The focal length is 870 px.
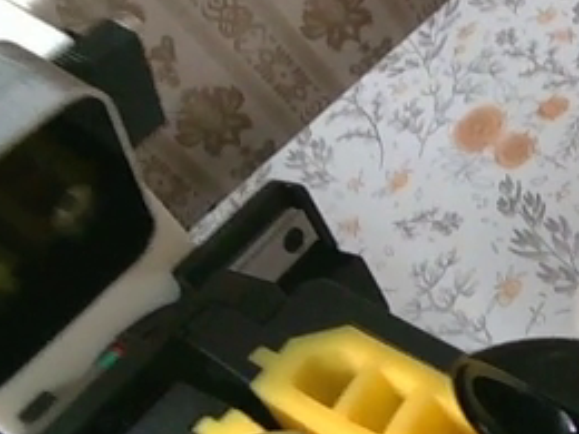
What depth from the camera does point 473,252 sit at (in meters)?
0.531

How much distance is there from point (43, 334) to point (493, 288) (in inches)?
15.30

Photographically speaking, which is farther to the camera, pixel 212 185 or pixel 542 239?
pixel 212 185

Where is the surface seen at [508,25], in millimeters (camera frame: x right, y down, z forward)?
(164, -144, 631)

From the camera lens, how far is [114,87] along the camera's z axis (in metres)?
0.156

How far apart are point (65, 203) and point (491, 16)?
22.21 inches

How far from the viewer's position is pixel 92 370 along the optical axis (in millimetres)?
178

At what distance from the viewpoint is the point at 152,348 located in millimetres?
176

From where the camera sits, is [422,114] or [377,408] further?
[422,114]

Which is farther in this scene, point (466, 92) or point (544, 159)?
point (466, 92)

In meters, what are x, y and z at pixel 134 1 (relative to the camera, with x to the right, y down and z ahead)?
(-0.118, -0.168, 0.696)

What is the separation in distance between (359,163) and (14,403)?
488 millimetres

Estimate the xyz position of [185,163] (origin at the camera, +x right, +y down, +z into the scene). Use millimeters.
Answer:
(-87, -48, 785)

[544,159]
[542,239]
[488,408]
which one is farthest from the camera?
[544,159]

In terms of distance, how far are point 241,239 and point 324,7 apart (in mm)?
581

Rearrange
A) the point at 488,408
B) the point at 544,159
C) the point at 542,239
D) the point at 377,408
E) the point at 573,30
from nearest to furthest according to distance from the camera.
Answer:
the point at 488,408 → the point at 377,408 → the point at 542,239 → the point at 544,159 → the point at 573,30

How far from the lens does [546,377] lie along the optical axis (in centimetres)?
11.6

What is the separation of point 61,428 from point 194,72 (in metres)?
0.595

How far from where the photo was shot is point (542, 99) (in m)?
0.568

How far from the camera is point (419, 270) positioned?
1.808 ft

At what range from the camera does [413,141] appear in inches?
24.58

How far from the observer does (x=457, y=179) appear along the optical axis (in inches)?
22.62

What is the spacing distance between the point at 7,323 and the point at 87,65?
0.043 metres
